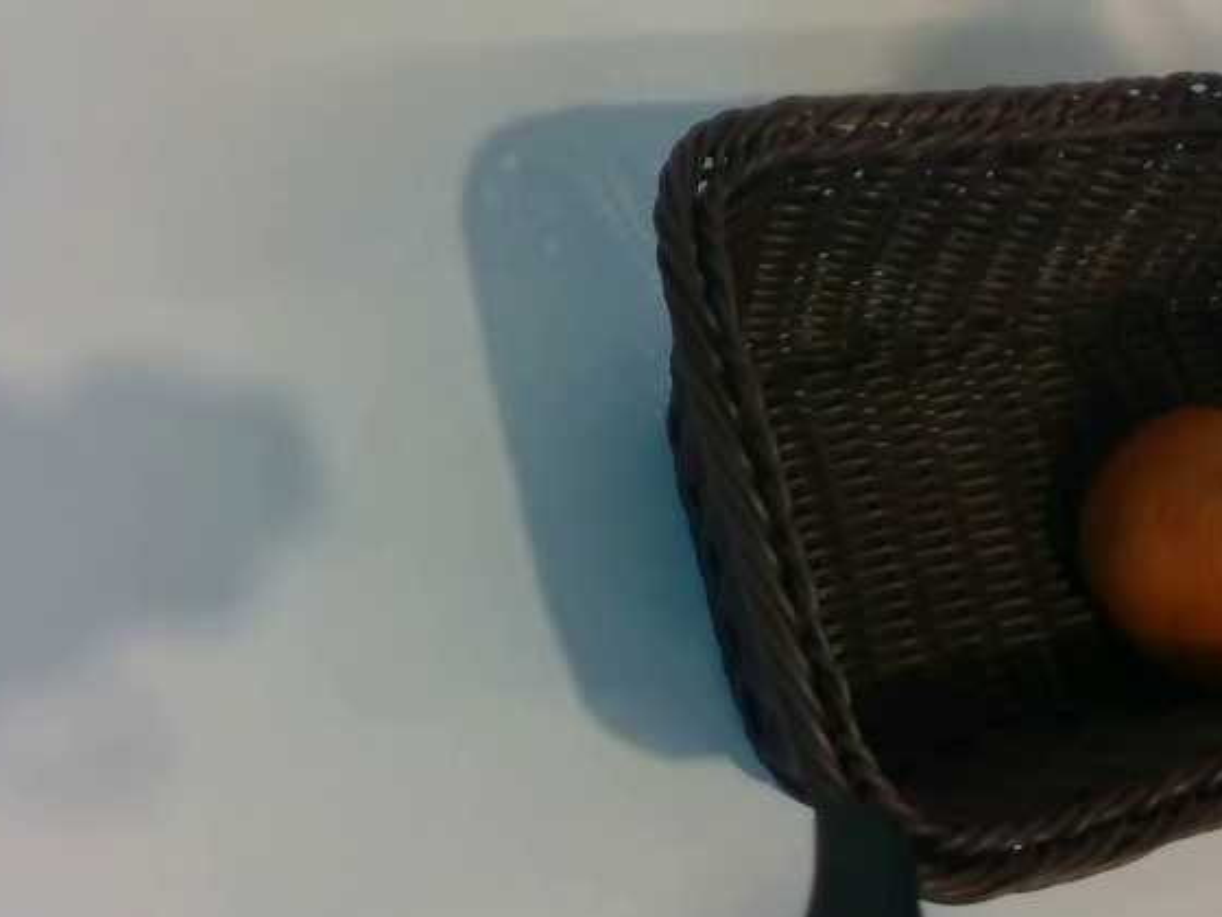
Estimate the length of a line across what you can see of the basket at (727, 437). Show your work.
Physical size ≈ 22.2 cm
Edges: (1008, 91), (1054, 882)
Size in the image = √((1054 − 1008)² + (882 − 91)²) = 792 px
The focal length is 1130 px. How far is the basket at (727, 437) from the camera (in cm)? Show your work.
Distance = focal length × physical size ÷ size in the image = 1130 × 22.2 ÷ 792 = 31.7 cm
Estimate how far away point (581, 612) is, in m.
0.37
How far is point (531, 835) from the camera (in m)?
0.35
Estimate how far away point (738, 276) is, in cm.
35.2
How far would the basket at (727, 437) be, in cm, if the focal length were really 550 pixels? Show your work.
Distance = focal length × physical size ÷ size in the image = 550 × 22.2 ÷ 792 = 15.4 cm
